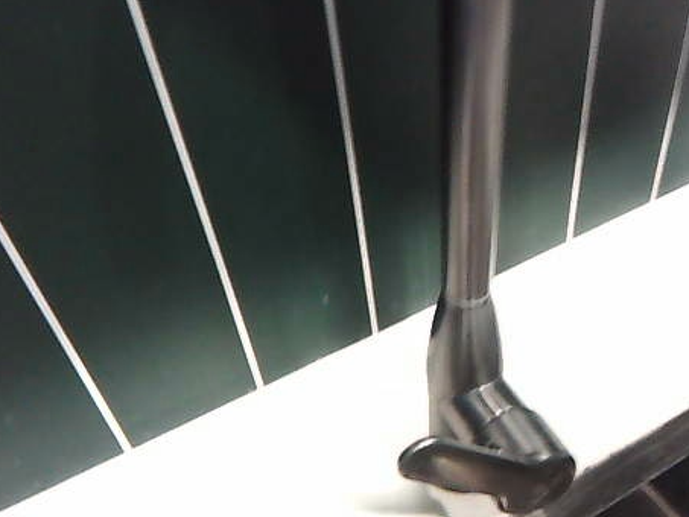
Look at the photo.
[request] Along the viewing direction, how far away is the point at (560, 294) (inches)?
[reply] 19.1 in
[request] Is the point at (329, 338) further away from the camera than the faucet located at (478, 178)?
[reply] yes
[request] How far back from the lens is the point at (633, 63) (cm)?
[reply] 40.9 cm
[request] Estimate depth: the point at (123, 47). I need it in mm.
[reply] 274 mm
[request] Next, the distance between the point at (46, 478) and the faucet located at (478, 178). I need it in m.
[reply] 0.272 m
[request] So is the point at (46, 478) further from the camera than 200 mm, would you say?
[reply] yes
